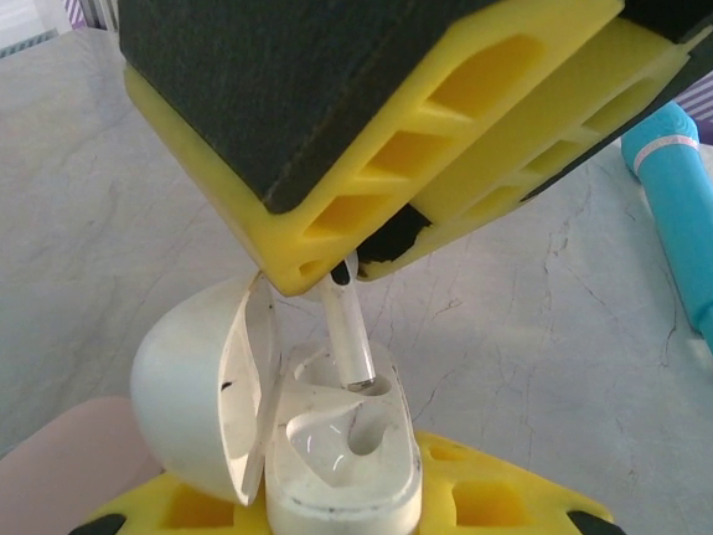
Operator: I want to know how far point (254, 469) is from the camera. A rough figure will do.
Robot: 0.06 meters
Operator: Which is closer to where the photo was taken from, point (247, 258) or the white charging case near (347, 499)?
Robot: the white charging case near (347, 499)
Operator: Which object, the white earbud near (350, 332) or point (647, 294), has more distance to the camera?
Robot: point (647, 294)
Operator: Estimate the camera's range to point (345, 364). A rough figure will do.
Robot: 0.08 meters
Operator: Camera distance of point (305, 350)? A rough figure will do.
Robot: 0.09 meters
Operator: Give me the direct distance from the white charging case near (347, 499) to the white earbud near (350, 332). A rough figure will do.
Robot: 0.03 meters
